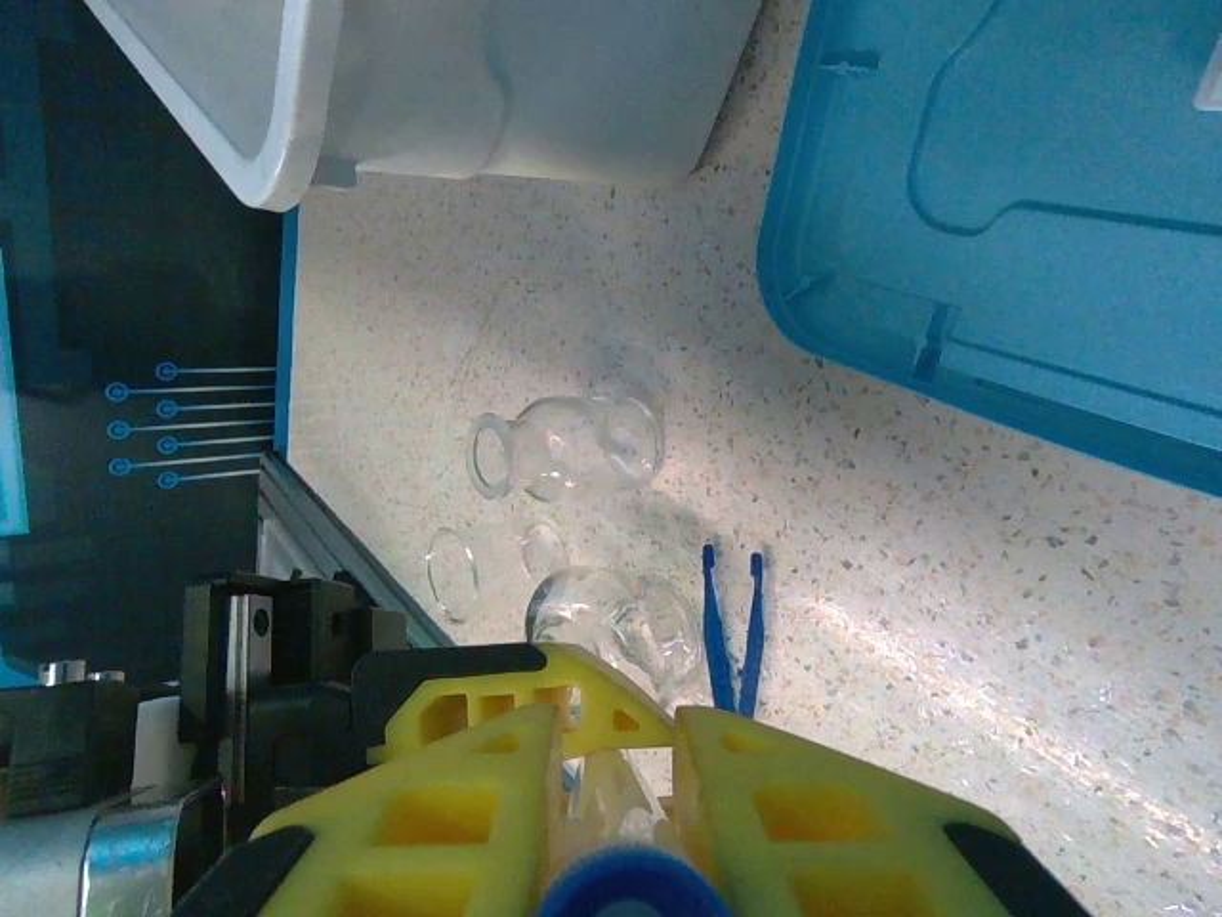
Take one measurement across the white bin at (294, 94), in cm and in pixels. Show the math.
Real size ≈ 19.6 cm
Edge pixels: (165, 105), (718, 105)
Size in pixels = 718 - 165 = 553 px
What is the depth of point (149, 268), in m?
0.631
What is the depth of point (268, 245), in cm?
68.5
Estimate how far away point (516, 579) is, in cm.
43.1
